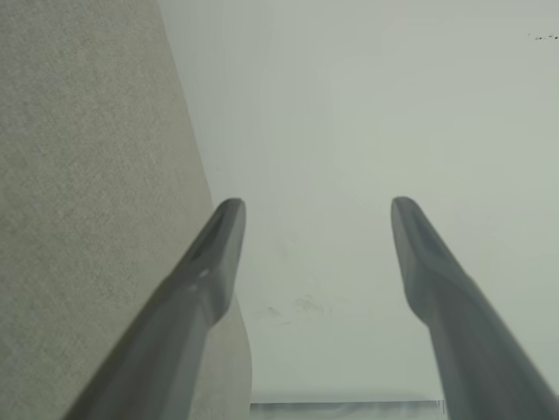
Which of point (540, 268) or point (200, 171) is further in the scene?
point (540, 268)

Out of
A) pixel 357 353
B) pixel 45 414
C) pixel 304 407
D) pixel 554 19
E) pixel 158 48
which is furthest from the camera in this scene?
pixel 304 407

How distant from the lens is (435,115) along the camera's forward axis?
1.936 ft

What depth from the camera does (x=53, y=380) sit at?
213 millimetres

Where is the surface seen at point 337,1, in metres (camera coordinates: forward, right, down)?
(0.498, 0.081, -0.295)

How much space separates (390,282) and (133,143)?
71.5 centimetres

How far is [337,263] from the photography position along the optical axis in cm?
83.5

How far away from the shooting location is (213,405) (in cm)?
44.5

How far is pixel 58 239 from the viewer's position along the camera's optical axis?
8.46 inches

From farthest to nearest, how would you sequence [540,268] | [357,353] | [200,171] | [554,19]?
[357,353], [540,268], [554,19], [200,171]

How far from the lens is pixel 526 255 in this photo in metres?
0.77

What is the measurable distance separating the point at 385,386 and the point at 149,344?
120.3 cm

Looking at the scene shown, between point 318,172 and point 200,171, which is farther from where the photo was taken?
point 318,172

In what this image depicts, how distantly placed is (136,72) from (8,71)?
12.1cm

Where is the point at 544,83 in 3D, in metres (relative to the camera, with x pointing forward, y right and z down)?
(0.535, 0.428, -0.204)

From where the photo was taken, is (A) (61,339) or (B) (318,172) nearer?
(A) (61,339)

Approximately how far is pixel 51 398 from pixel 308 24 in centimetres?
50.7

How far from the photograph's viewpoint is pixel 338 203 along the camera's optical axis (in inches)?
28.63

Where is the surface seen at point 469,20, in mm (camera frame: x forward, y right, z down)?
(491, 276, -278)

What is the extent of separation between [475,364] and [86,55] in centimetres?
26.1

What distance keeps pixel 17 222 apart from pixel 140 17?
0.20m

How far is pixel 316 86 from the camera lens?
1.904ft

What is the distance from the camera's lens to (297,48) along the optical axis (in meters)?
0.55
